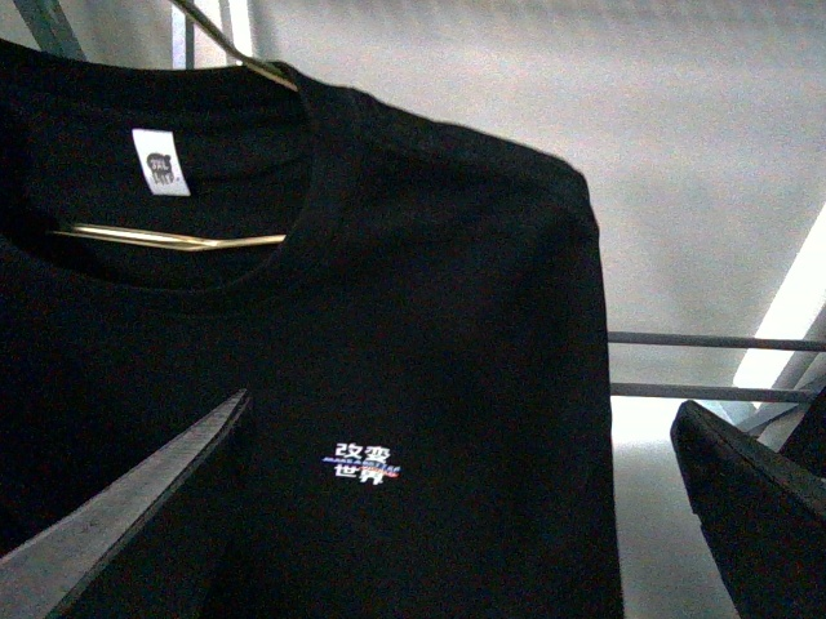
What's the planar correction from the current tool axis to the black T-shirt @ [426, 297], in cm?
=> 0.4 cm to the left, 4.3 cm down
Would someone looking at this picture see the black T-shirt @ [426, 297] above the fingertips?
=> yes
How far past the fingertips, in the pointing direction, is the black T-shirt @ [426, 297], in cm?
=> 13.0 cm
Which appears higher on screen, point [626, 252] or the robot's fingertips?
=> point [626, 252]
